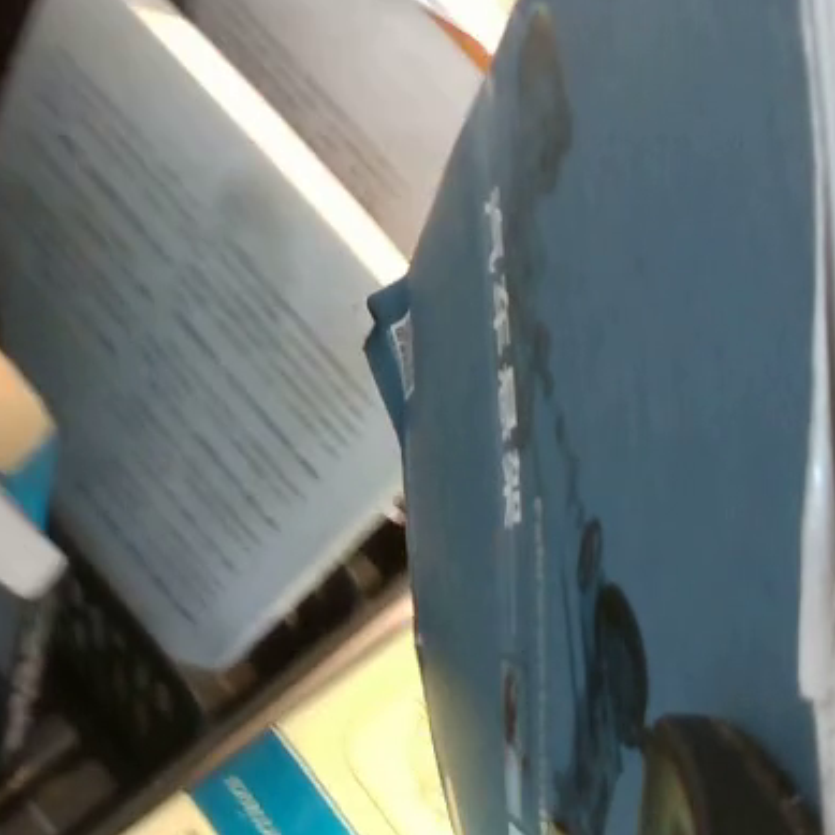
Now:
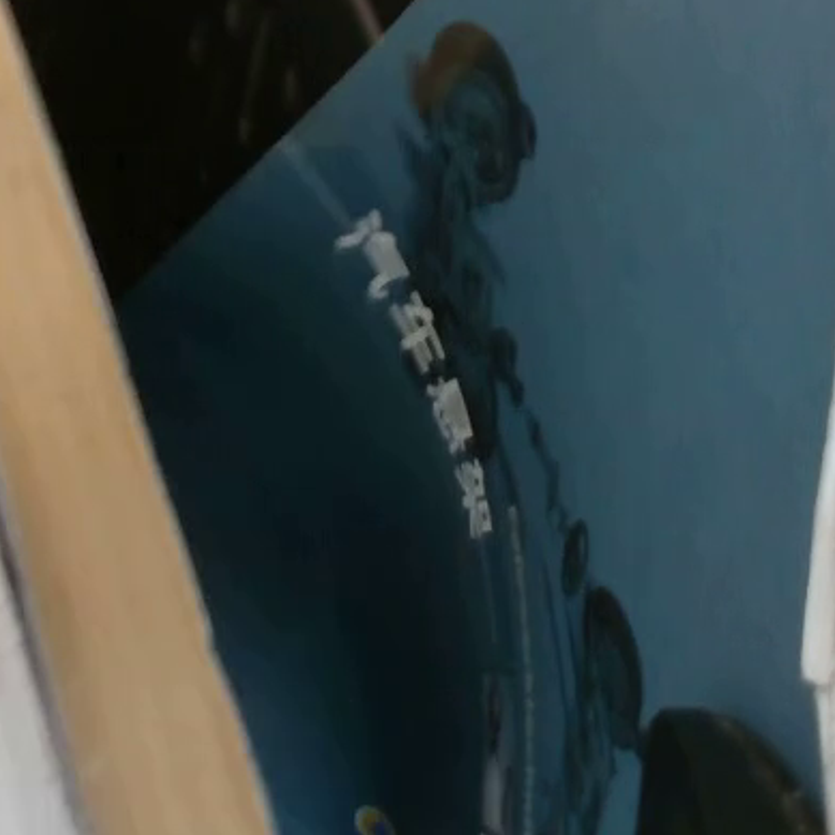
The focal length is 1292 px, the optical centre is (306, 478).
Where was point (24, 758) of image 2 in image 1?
out of view
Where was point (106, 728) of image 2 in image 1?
out of view
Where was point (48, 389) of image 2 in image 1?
out of view
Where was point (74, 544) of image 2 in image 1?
out of view
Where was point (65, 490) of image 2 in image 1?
out of view
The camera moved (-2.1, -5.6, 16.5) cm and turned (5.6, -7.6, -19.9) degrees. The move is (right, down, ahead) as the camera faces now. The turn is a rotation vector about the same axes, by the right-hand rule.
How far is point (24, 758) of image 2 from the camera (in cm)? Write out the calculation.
Match in image 1: out of view, so can't triangulate
Depth by eye ≈ 15.3 cm
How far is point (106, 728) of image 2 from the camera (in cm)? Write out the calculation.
Match in image 1: out of view, so can't triangulate
Depth by eye ≈ 16.5 cm
